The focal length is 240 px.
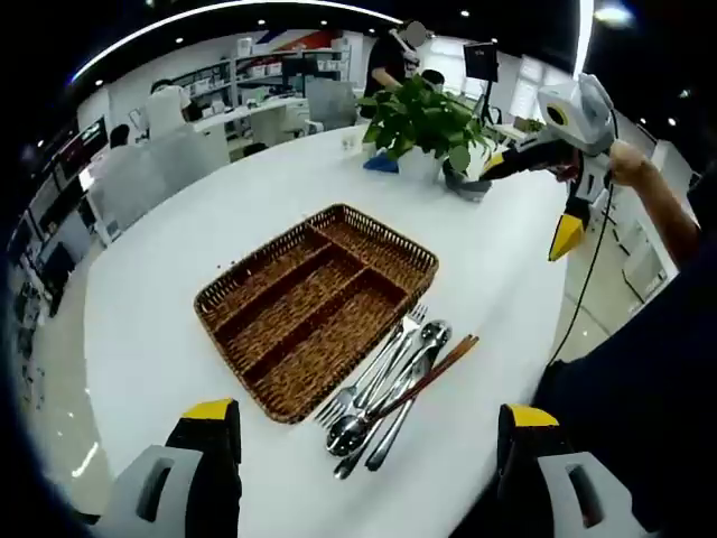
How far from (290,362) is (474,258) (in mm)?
413

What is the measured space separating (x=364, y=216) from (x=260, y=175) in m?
0.469

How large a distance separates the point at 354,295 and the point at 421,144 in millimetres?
451

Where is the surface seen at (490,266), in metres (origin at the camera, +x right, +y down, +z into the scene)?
(0.257, -0.053, 0.466)

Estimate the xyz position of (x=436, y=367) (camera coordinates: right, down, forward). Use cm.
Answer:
(9.4, 11.1, 32.3)

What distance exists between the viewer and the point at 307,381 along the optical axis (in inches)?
11.48

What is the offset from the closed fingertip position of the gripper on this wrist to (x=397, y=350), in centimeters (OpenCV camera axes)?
(4.0, 3.7, 21.3)

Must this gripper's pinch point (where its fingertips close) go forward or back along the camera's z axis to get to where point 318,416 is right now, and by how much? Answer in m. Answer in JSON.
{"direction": "forward", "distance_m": 0.145}

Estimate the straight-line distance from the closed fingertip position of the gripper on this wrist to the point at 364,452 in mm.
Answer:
195

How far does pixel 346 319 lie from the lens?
0.355 metres

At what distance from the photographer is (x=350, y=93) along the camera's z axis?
1497 mm

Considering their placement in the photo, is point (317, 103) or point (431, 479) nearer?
point (431, 479)

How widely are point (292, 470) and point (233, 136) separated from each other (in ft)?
13.462

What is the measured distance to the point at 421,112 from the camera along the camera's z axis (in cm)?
44.3

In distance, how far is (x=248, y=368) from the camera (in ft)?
0.826

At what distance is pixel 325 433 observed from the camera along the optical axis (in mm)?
257

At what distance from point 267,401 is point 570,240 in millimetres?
388

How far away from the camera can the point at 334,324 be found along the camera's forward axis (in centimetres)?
34.8

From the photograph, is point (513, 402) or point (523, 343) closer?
point (513, 402)

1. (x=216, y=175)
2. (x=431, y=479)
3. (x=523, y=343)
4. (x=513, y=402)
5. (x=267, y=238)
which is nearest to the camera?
(x=431, y=479)

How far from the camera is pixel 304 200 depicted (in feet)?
1.823

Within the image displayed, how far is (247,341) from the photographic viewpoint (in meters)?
0.314

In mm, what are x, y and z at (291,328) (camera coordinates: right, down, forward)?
(-104, 50, 293)

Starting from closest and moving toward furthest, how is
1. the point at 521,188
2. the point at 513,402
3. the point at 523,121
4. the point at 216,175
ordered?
1. the point at 513,402
2. the point at 216,175
3. the point at 521,188
4. the point at 523,121

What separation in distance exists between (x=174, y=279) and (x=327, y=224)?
36.3 centimetres

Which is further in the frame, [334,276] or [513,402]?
[334,276]

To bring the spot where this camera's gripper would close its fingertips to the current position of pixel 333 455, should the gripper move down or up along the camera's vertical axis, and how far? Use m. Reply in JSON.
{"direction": "down", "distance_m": 0.154}
